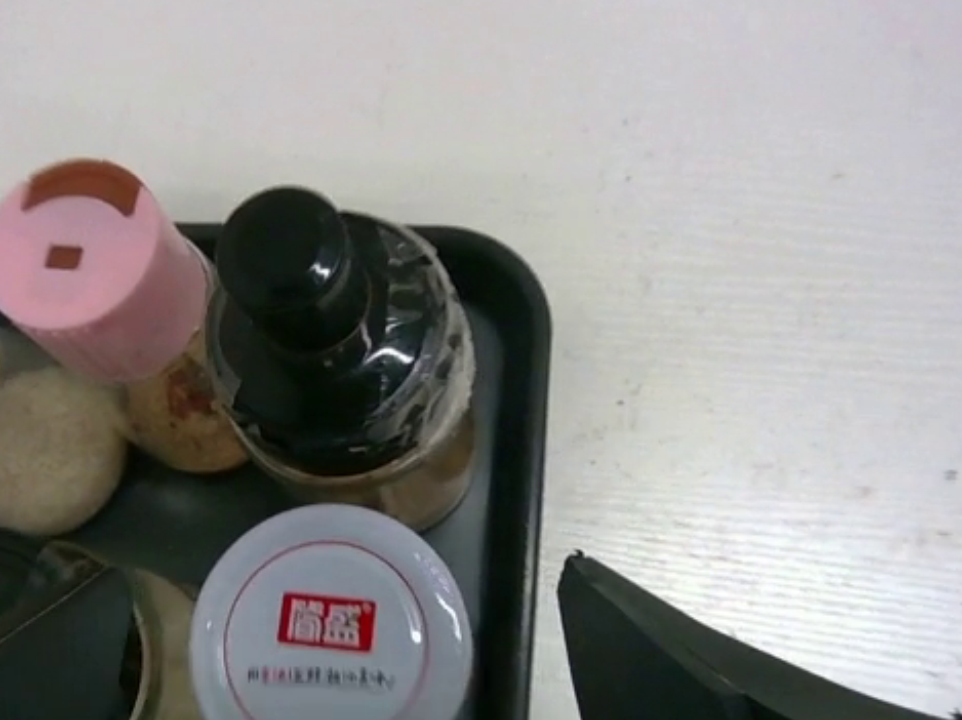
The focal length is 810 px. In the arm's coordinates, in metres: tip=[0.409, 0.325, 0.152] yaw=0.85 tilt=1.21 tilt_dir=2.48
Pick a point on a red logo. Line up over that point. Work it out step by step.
Red logo: pixel (327, 624)
Going straight down, the gripper lands at: (364, 603)
Gap right in the picture ≈ -0.008 m
Gap up in the picture ≈ -0.004 m
Picture right, in the arm's axes = (cos(yaw), sin(yaw)) = (cos(0.85), sin(0.85)) = (0.660, 0.751)
Picture up, in the arm's axes = (-sin(yaw), cos(yaw)) = (-0.751, 0.660)
Move = gap right · picture right + gap up · picture up = -0.008 · (0.660, 0.751) + (-0.004) · (-0.751, 0.660) = (-0.002, -0.009) m
Target = tip + move = (0.409, 0.325) + (-0.002, -0.009) = (0.407, 0.316) m
Length of the move = √((-0.002)² + (-0.009)²) = 0.009 m
Lined up to begin with (within 0.02 m)? 0.009 < 0.02, so yes
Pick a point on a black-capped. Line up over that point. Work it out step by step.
Black-capped: pixel (325, 306)
Going straight down, the gripper lands at: (364, 603)
Gap right in the picture ≈ 0.000 m
Gap up in the picture ≈ 0.048 m
Picture right, in the arm's axes = (cos(yaw), sin(yaw)) = (cos(0.85), sin(0.85)) = (0.660, 0.751)
Picture up, in the arm's axes = (-sin(yaw), cos(yaw)) = (-0.751, 0.660)
Move = gap right · picture right + gap up · picture up = 0.000 · (0.660, 0.751) + 0.048 · (-0.751, 0.660) = (-0.036, 0.032) m
Target = tip + move = (0.409, 0.325) + (-0.036, 0.032) = (0.373, 0.357) m
Length of the move = √((-0.036)² + 0.032²) = 0.048 m
Lined up to begin with (within 0.02 m)? 0.048 ≥ 0.02, so no
